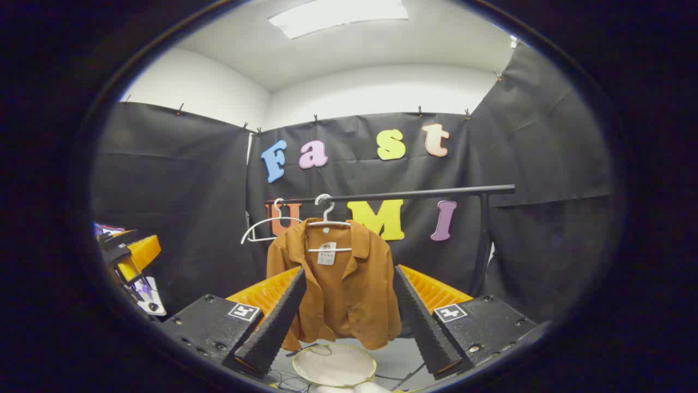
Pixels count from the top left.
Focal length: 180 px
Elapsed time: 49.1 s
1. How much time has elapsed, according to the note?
49.1 s
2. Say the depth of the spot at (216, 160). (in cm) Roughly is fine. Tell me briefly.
101 cm, roughly.
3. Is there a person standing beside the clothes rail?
No, nobody is there.
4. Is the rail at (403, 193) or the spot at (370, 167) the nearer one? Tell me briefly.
The nearer one is the rail at (403, 193).
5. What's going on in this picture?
Two black and orange gripper fingers point toward a brown garment hanging from a dark rail, in front of black curtains decorated with colourful letters.
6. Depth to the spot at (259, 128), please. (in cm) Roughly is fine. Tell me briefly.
About 135 cm.
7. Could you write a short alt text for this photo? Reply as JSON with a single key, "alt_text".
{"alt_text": "Fisheye view of a brown garment on a hanger between two gripper fingers, with colourful letters on a black backdrop"}
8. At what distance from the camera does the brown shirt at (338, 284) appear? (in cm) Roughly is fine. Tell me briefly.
Maybe 54 cm.
